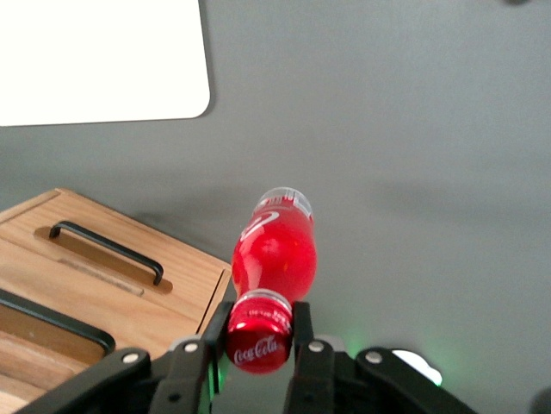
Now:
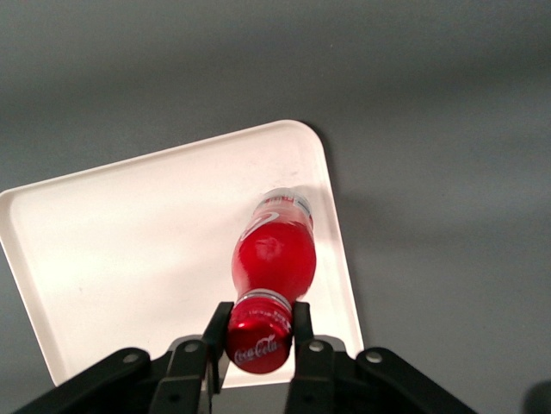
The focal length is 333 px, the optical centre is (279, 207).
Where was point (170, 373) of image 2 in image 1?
on the gripper
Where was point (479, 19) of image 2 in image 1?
out of view
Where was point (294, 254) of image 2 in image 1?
moved
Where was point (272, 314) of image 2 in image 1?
moved
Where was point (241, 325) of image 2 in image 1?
moved
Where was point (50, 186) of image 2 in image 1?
out of view
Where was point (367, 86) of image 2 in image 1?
out of view
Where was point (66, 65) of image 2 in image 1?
out of view
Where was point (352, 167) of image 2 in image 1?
out of view
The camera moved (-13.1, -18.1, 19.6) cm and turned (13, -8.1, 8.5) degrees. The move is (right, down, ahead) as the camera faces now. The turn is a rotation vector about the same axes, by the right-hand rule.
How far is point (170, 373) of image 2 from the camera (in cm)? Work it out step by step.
Match in image 1: it moves with the camera, so can't triangulate
Depth by eye ≈ 9.4 cm
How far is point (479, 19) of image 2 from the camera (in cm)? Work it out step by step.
Match in image 1: out of view, so can't triangulate
Depth by eye ≈ 27.2 cm
